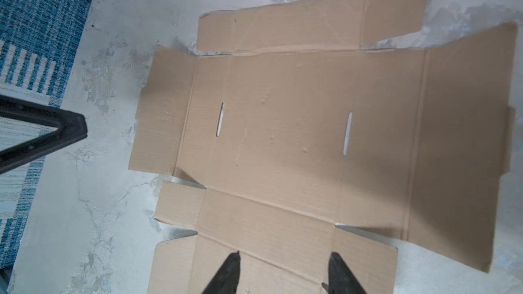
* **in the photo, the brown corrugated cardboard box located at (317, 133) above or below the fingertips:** Above.
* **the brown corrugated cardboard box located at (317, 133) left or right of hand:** Right.
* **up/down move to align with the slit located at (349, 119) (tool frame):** 3 centimeters up.
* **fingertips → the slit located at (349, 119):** 14 centimeters.
